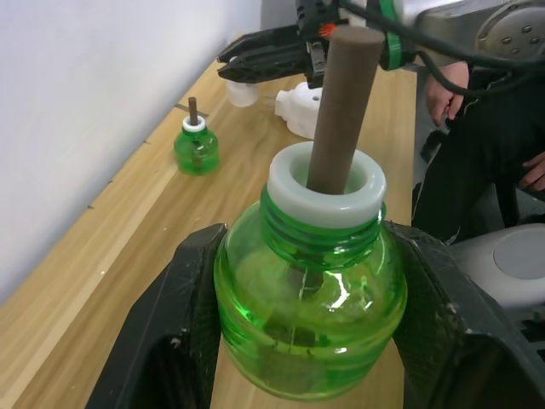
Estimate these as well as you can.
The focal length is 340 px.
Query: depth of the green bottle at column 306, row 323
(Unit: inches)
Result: 2.6 in
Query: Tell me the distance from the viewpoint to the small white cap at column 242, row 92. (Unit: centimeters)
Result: 29.8 cm
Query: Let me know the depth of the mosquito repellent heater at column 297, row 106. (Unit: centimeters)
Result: 37.7 cm
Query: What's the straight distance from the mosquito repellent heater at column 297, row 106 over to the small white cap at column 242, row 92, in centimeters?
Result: 9.6 cm
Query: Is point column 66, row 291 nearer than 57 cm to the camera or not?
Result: yes
